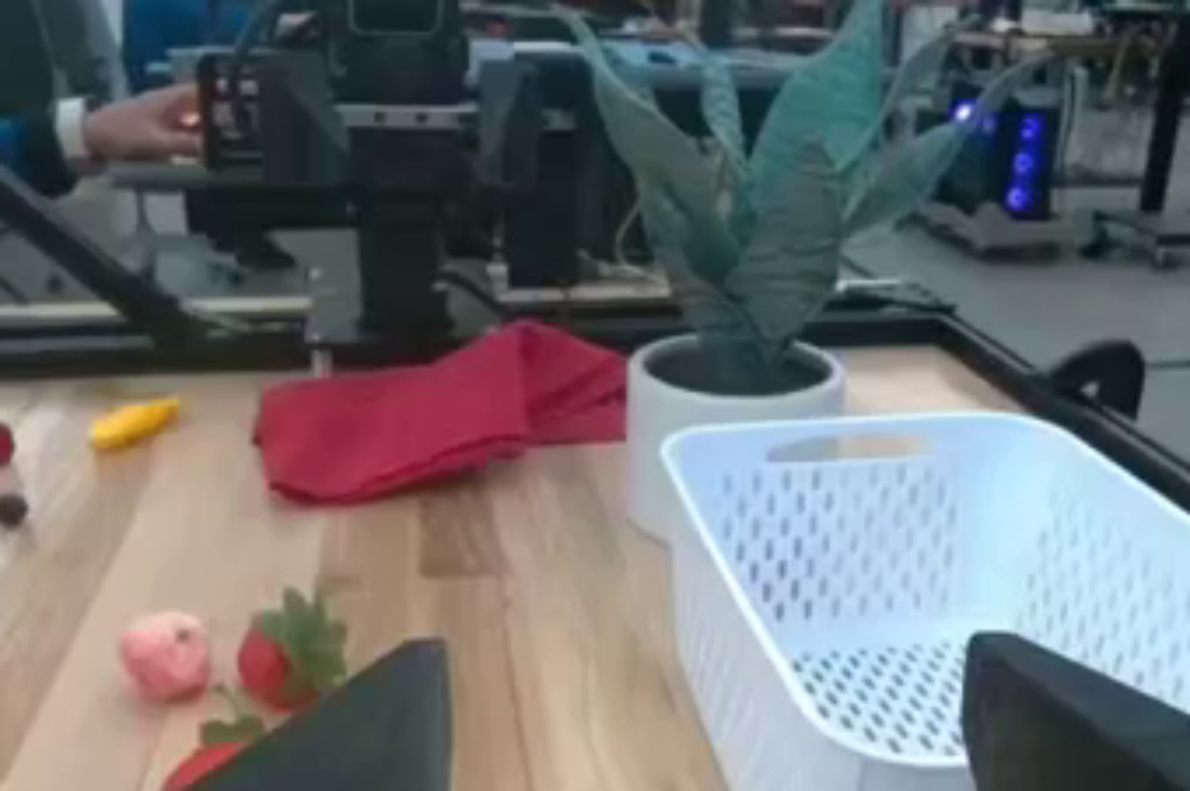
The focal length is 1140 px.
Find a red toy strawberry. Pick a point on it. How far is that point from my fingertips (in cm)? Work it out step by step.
Where the fingertips would meet: at (712, 675), depth: about 10.9 cm
Red toy strawberry: at (292, 663), depth: about 39.0 cm
Forward = object depth - fingertip depth = 39.0 - 10.9 = 28.1 cm
Right of the fingertips: about -11.7 cm
Down from the fingertips: about 4.4 cm
Total distance = sqrt(forward^2 + right^2 + down^2) = sqrt(28.1^2 + (-11.7)^2 + 4.4^2) = 30.8 cm
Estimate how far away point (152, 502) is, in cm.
54.8
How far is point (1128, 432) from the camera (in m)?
0.62
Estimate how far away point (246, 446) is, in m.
0.61
